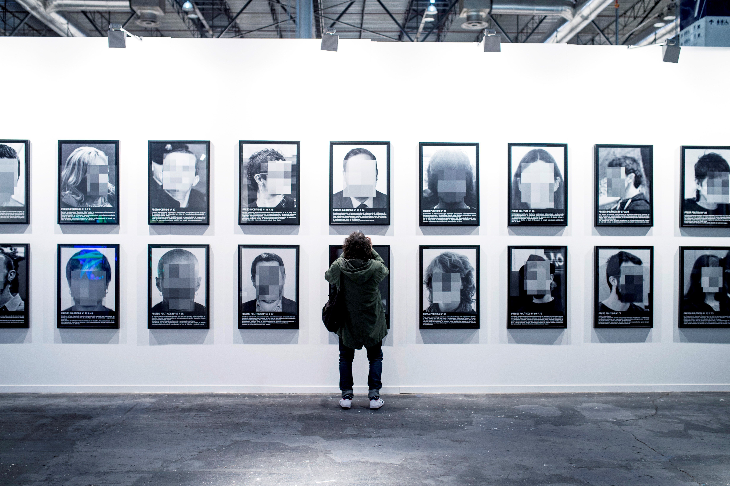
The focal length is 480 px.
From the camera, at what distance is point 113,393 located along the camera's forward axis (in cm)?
484

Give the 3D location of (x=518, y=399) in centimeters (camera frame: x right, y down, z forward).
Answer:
(151, 153, 473)

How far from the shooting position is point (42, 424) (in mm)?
3984

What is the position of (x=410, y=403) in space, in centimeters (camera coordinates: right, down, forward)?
(43, 152, 458)

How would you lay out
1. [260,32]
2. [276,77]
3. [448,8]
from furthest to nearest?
[260,32], [448,8], [276,77]

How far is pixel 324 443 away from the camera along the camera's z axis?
11.9 feet

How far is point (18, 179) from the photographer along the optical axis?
4.81 m

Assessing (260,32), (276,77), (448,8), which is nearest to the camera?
(276,77)

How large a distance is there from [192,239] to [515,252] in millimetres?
3250

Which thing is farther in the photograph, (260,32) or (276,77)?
(260,32)

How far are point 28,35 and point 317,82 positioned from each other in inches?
449

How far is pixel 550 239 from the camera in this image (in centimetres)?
491

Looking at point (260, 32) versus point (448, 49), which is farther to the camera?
point (260, 32)

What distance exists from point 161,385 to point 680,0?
7313 mm

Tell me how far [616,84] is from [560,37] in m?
4.77

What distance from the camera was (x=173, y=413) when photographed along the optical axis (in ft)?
14.0

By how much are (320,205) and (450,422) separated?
2.36 m

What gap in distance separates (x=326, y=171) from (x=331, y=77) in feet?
3.09

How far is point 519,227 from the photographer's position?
4918mm

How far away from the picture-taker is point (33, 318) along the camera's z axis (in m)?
4.85

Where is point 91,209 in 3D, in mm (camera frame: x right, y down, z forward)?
(-2720, -334, 4805)

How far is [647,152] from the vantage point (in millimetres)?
4918
